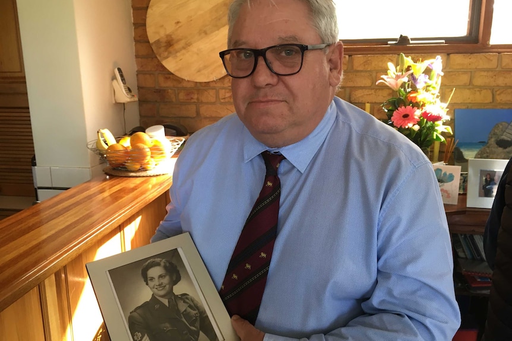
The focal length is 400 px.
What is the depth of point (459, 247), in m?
1.74
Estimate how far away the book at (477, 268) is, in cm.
162.8
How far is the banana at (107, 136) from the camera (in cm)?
167.4
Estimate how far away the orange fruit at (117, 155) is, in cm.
159.9
